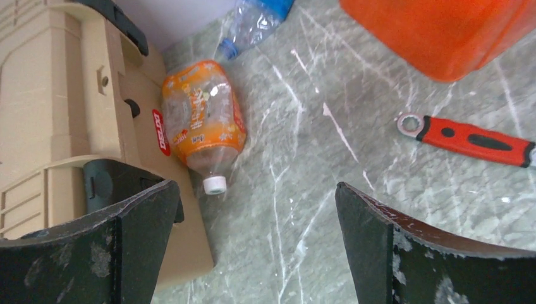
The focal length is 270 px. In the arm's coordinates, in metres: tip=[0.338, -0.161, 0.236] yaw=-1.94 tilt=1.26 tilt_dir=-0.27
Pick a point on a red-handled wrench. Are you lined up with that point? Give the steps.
Red-handled wrench: at (474, 140)
Spot straight below the gripper: (316, 225)
Gap right in the picture: about 0.186 m
Gap up in the picture: about 0.086 m
Picture right, in the arm's axes = (cos(yaw), sin(yaw)) = (cos(-1.94), sin(-1.94)) = (-0.361, -0.933)
Picture up, in the arm's axes = (-sin(yaw), cos(yaw)) = (0.933, -0.361)
Move = gap right * picture right + gap up * picture up = 0.186 * (-0.361, -0.933) + 0.086 * (0.933, -0.361) = (0.013, -0.205) m
Target = tip + move = (0.338, -0.161) + (0.013, -0.205) = (0.351, -0.366) m
Distance to move = sqrt(0.013^2 + (-0.205)^2) = 0.205 m
Lined up (within 0.02 m)? 0.205 >= 0.02, so no
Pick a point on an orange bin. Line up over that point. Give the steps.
Orange bin: at (442, 31)
Spot straight below the gripper: (316, 225)
Gap right in the picture: about 0.156 m
Gap up in the picture: about 0.182 m
Picture right, in the arm's axes = (cos(yaw), sin(yaw)) = (cos(-1.94), sin(-1.94)) = (-0.361, -0.933)
Picture up, in the arm's axes = (-sin(yaw), cos(yaw)) = (0.933, -0.361)
Move = gap right * picture right + gap up * picture up = 0.156 * (-0.361, -0.933) + 0.182 * (0.933, -0.361) = (0.113, -0.211) m
Target = tip + move = (0.338, -0.161) + (0.113, -0.211) = (0.451, -0.372) m
Distance to move = sqrt(0.113^2 + (-0.211)^2) = 0.239 m
Lined up to begin with (within 0.02 m)? 0.239 >= 0.02, so no
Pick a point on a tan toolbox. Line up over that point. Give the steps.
Tan toolbox: at (57, 114)
Spot straight below the gripper: (316, 225)
Gap right in the picture: about -0.200 m
Gap up in the picture: about 0.084 m
Picture right, in the arm's axes = (cos(yaw), sin(yaw)) = (cos(-1.94), sin(-1.94)) = (-0.361, -0.933)
Picture up, in the arm's axes = (-sin(yaw), cos(yaw)) = (0.933, -0.361)
Move = gap right * picture right + gap up * picture up = -0.200 * (-0.361, -0.933) + 0.084 * (0.933, -0.361) = (0.151, 0.156) m
Target = tip + move = (0.338, -0.161) + (0.151, 0.156) = (0.489, -0.005) m
Distance to move = sqrt(0.151^2 + 0.156^2) = 0.217 m
Lined up to begin with (within 0.02 m)? 0.217 >= 0.02, so no
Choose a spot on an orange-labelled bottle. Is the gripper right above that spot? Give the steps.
Orange-labelled bottle: at (202, 126)
Spot straight below the gripper: (316, 225)
Gap right in the picture: about -0.134 m
Gap up in the picture: about 0.125 m
Picture right, in the arm's axes = (cos(yaw), sin(yaw)) = (cos(-1.94), sin(-1.94)) = (-0.361, -0.933)
Picture up, in the arm's axes = (-sin(yaw), cos(yaw)) = (0.933, -0.361)
Move = gap right * picture right + gap up * picture up = -0.134 * (-0.361, -0.933) + 0.125 * (0.933, -0.361) = (0.165, 0.080) m
Target = tip + move = (0.338, -0.161) + (0.165, 0.080) = (0.503, -0.081) m
Distance to move = sqrt(0.165^2 + 0.080^2) = 0.183 m
Lined up (within 0.02 m)? 0.183 >= 0.02, so no
